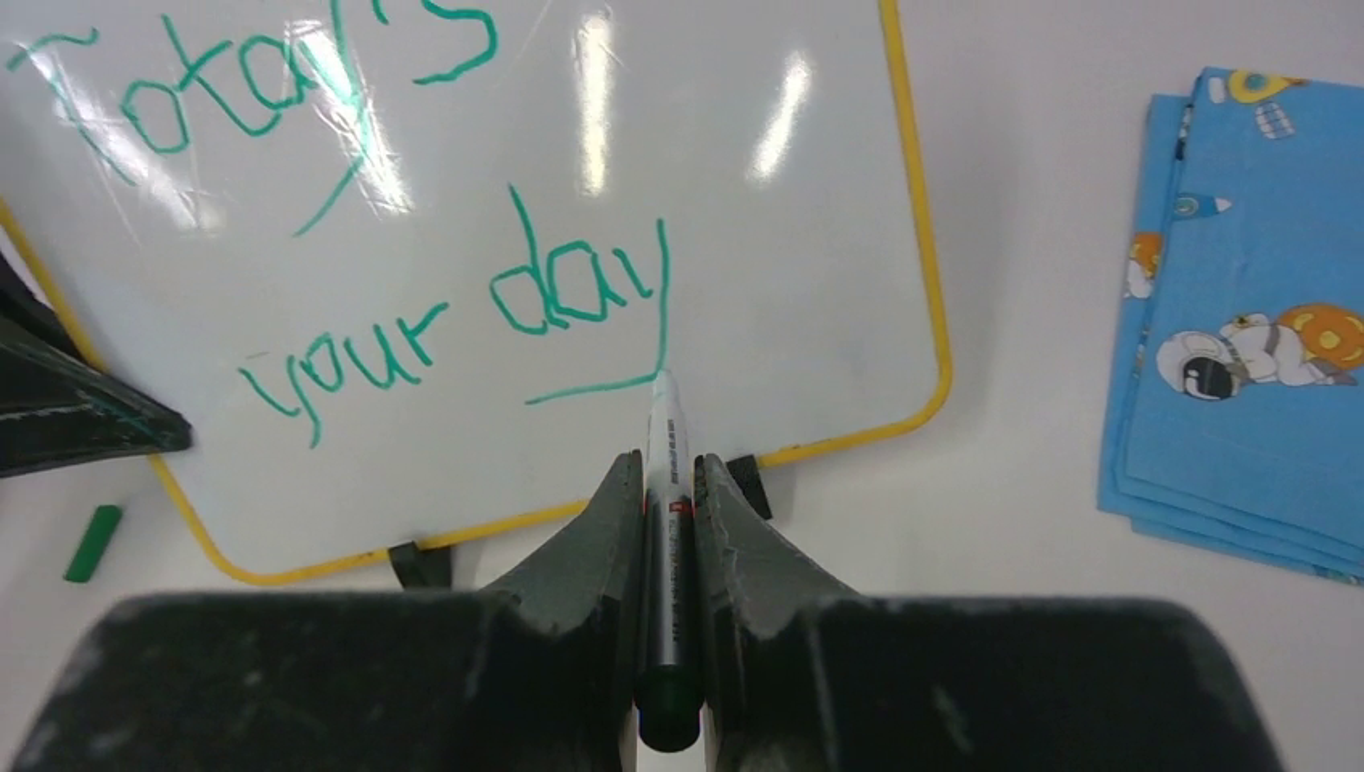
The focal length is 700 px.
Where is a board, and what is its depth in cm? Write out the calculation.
Location: (390, 217)
Endpoints: (47, 291), (938, 291)
Size in pixels = 938 - 47 = 891 px
Actual size ≈ 36.7 cm
Depth = focal length × actual size / size in pixels = 700 × 36.7 / 891 = 28.8 cm
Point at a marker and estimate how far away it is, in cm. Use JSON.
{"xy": [669, 692], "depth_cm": 8.7}
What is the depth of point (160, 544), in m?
0.377
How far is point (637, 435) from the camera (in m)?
0.298
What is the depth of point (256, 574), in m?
0.331
